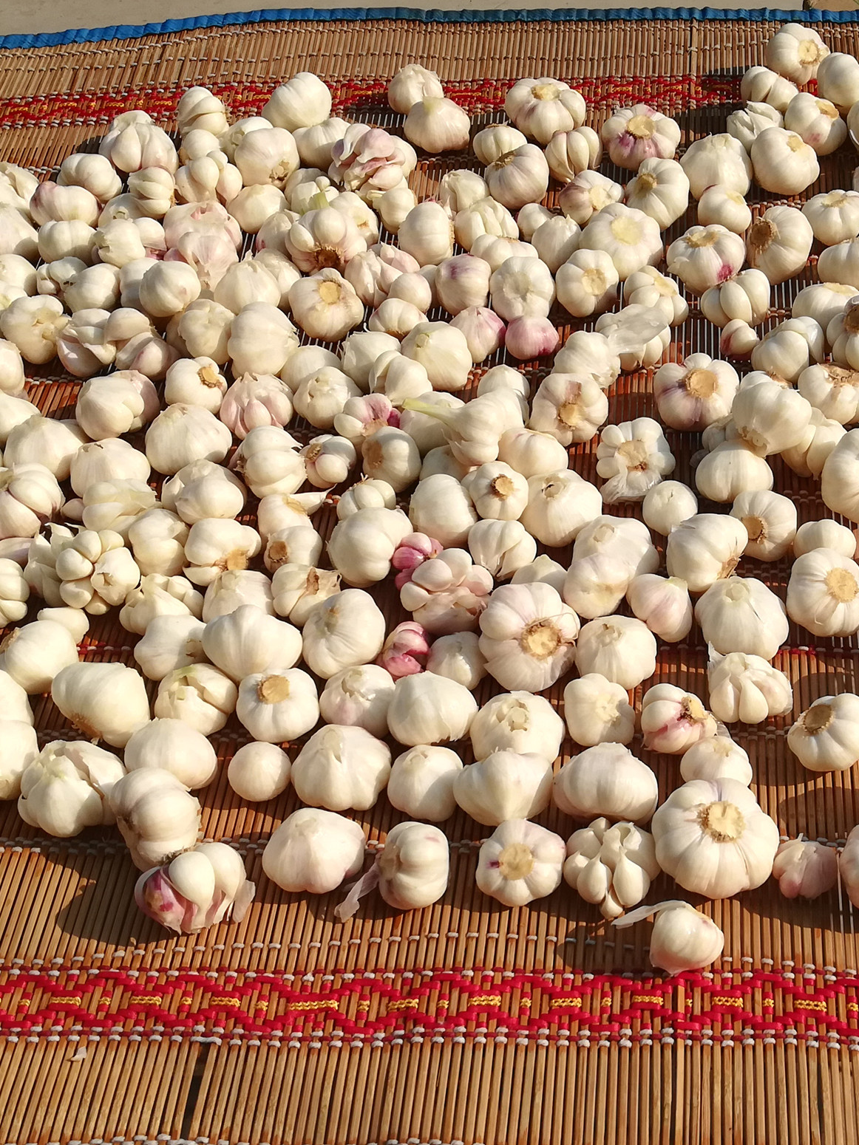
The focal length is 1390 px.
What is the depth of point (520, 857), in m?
0.737
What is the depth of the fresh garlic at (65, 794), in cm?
73.5
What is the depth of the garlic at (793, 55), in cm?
111.8
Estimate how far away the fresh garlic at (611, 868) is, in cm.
75.2
